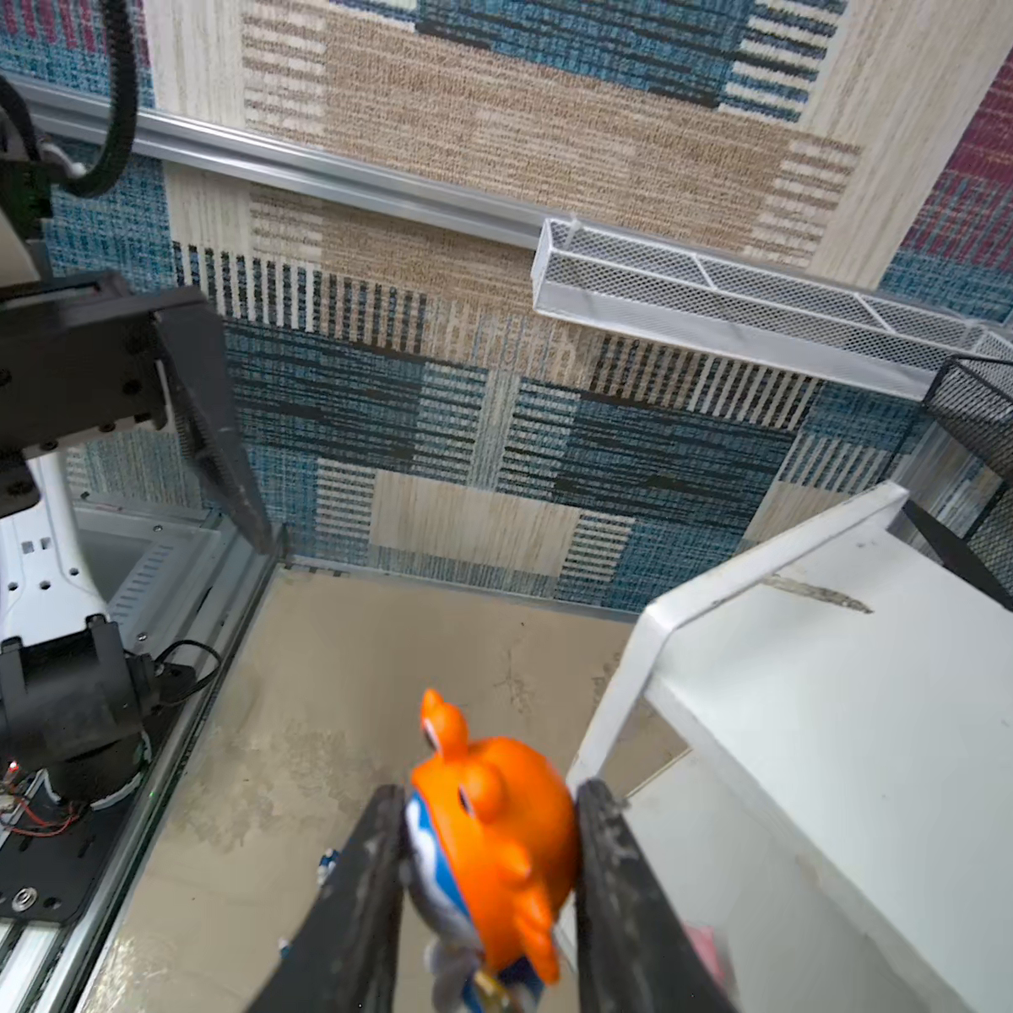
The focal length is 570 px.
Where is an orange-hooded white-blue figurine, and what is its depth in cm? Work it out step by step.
Position in the image: (490, 799)
Endpoints: (412, 852), (578, 848)
Size in pixels = sqrt((578 - 412)^2 + (852 - 848)^2) = 166 px
Actual size: about 2.4 cm
Depth = focal length * actual size / size in pixels = 570 * 2.4 / 166 = 8.2 cm
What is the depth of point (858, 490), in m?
0.68
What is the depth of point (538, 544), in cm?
73.5
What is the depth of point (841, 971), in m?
0.30
